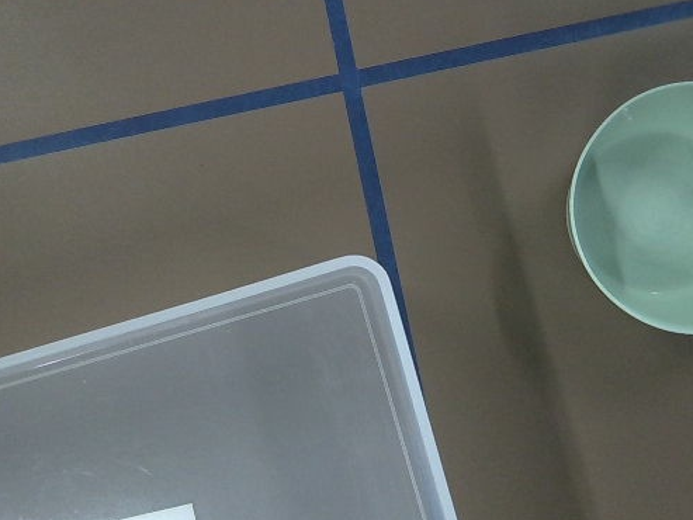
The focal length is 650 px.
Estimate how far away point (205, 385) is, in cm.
35.2
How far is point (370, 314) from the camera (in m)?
0.35
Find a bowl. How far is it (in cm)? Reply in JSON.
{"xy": [689, 208], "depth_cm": 35.0}
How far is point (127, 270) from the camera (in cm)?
35.4
